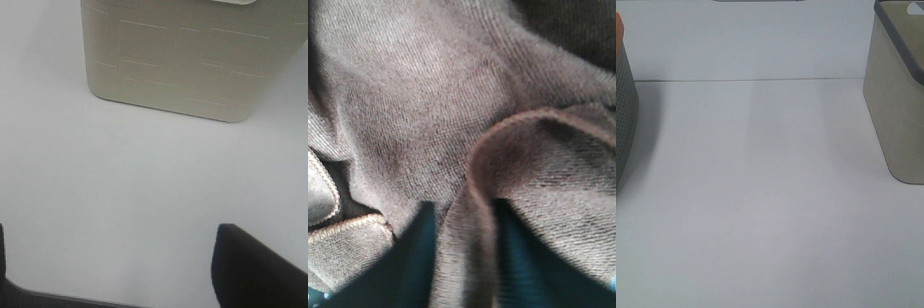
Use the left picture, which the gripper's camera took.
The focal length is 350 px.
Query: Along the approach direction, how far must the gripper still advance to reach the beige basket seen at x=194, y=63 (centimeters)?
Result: 30.2
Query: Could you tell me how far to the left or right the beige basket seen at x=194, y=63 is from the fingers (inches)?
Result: right 4.0
